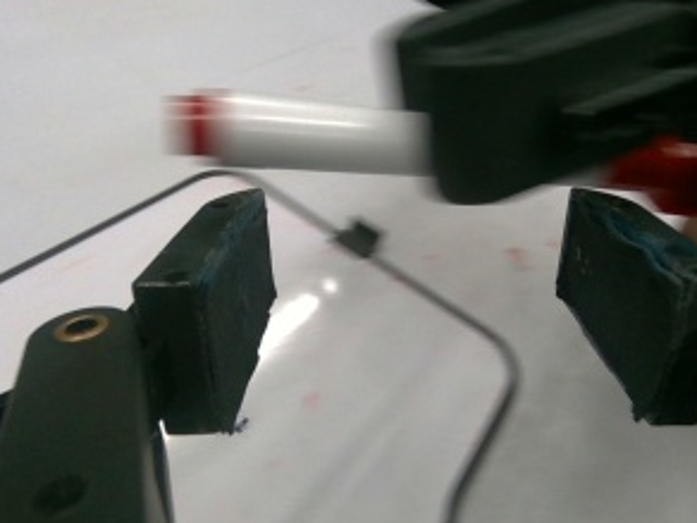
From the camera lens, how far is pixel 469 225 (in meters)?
0.255

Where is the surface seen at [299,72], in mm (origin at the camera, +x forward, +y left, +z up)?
(326, 30, 118)

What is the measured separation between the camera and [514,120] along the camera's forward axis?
0.073 m

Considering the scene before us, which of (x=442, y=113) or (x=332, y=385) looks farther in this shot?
(x=332, y=385)

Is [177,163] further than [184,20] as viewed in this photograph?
No

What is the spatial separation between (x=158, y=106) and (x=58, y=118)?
0.045 meters

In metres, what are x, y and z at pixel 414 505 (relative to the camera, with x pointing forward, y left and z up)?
(0.153, -0.020, -0.073)

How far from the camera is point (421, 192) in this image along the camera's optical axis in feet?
0.874

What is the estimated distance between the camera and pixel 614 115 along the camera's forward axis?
0.075m

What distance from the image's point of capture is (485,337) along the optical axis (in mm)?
203

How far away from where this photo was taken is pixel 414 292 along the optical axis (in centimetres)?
21.1

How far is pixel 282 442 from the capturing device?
159 millimetres

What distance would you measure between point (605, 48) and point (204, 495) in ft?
0.464

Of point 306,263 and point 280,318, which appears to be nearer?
point 280,318

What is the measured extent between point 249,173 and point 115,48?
0.126m

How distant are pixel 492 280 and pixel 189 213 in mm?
134

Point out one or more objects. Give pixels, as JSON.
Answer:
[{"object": "marker", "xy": [301, 134]}]

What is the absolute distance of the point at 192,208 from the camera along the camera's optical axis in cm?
21.8
